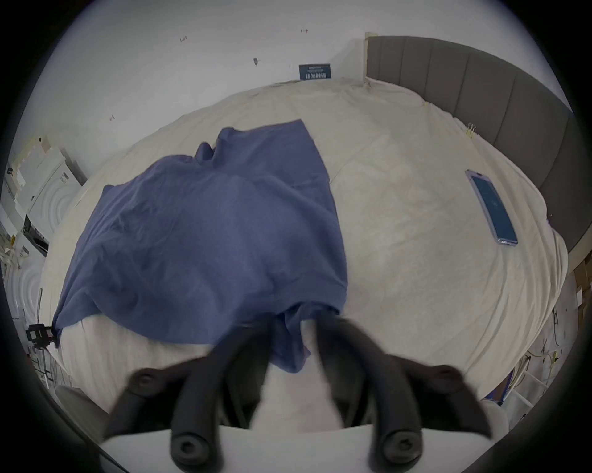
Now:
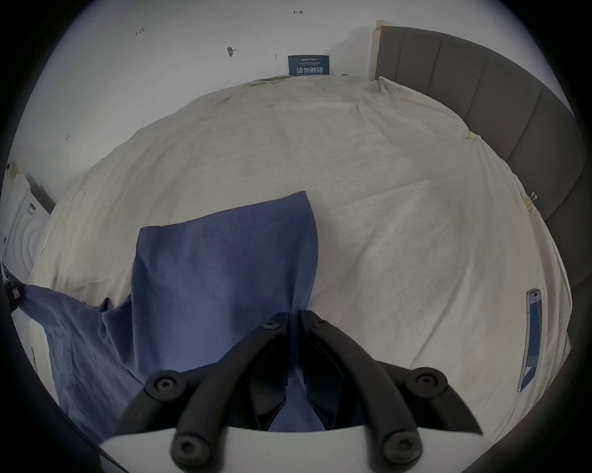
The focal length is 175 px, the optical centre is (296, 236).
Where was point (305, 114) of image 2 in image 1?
[306, 99]
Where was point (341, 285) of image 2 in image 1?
[312, 137]
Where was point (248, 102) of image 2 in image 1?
[272, 95]
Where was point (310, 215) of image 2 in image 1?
[302, 123]
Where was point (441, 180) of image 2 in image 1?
[378, 116]
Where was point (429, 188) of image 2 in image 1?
[367, 118]
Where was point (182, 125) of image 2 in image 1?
[227, 107]
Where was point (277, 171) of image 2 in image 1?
[289, 116]
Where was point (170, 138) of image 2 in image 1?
[221, 113]
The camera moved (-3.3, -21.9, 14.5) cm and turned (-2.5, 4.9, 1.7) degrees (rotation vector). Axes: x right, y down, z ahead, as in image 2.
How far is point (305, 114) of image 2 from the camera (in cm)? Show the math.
Match in image 1: (306, 99)
Lens distortion: too large to triangulate
Estimated depth: about 25.9 cm
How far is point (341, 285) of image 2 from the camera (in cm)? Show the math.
Match in image 1: (312, 137)
Lens distortion: too large to triangulate
Estimated depth: about 12.1 cm
